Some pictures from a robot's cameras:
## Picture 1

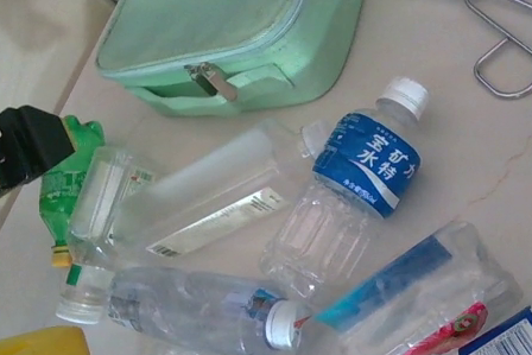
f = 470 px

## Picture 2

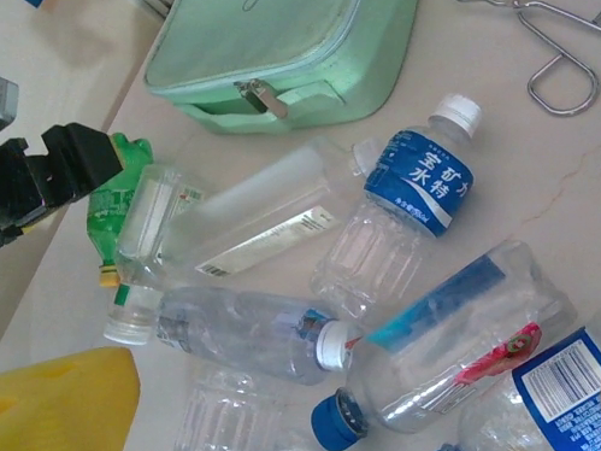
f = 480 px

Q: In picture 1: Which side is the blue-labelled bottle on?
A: right
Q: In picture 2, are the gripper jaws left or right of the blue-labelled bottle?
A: left
